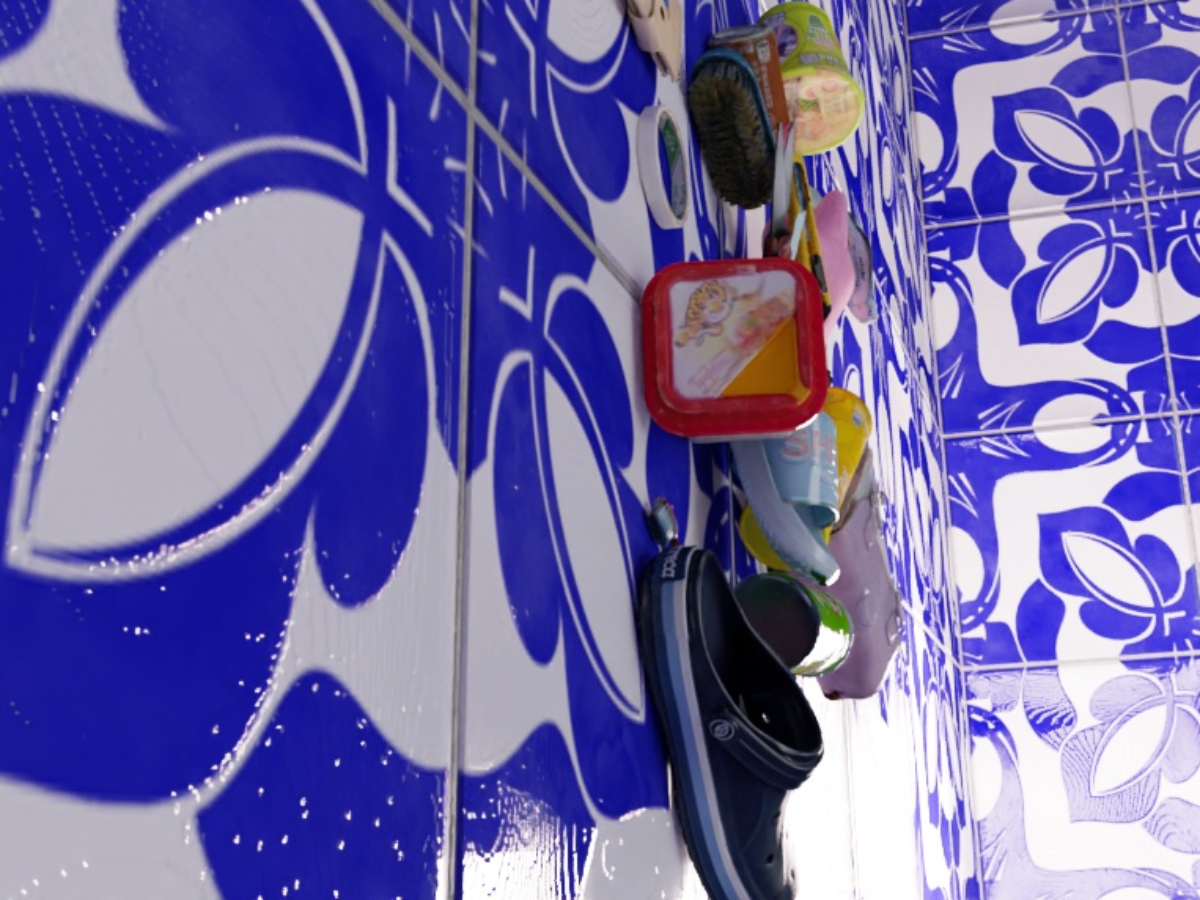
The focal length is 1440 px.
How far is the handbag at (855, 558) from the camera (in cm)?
133.3
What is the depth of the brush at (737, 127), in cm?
116.4
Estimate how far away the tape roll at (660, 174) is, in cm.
100.4
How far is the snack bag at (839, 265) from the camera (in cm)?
143.1
